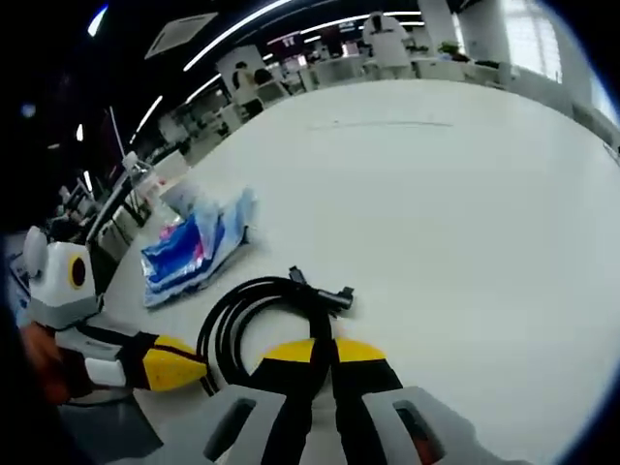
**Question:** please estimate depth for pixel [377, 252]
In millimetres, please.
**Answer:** about 165 millimetres

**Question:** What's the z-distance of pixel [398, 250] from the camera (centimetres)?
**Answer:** about 15.9 centimetres

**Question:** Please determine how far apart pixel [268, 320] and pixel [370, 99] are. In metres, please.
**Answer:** about 0.612 metres

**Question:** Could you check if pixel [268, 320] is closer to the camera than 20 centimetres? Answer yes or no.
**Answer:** yes

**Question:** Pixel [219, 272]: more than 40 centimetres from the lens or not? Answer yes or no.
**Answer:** no

